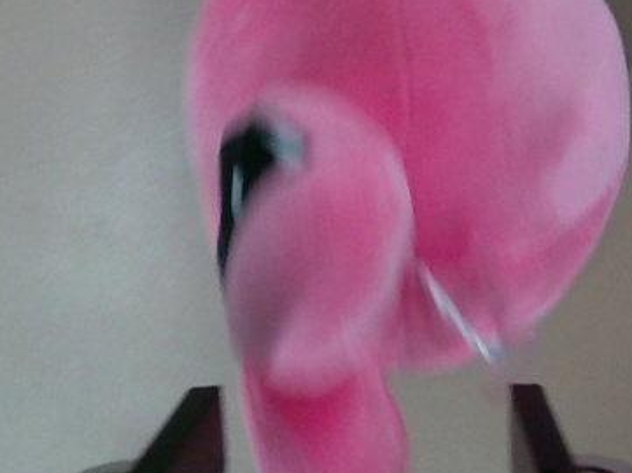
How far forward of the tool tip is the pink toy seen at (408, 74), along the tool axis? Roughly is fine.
3 centimeters
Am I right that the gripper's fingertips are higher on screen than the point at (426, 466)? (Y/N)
Y
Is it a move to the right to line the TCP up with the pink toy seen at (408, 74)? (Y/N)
Y
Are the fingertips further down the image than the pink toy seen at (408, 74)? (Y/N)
Y
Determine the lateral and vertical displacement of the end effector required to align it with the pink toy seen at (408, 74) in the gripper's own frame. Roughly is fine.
1 centimeter right, then 8 centimeters up
